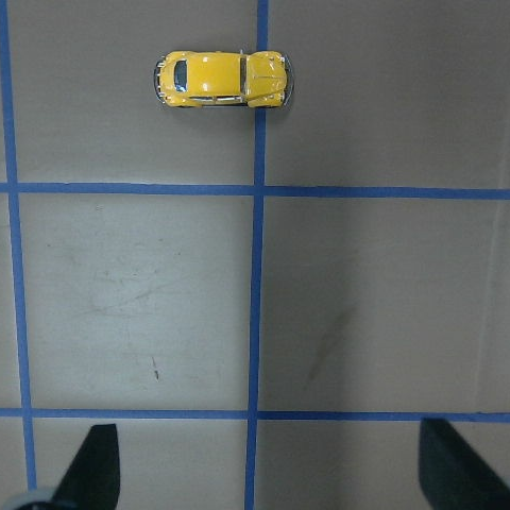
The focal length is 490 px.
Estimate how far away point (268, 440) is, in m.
0.535
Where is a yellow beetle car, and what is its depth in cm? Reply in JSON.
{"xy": [189, 79], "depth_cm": 42.7}
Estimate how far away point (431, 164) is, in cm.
48.0
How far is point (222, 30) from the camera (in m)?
0.458
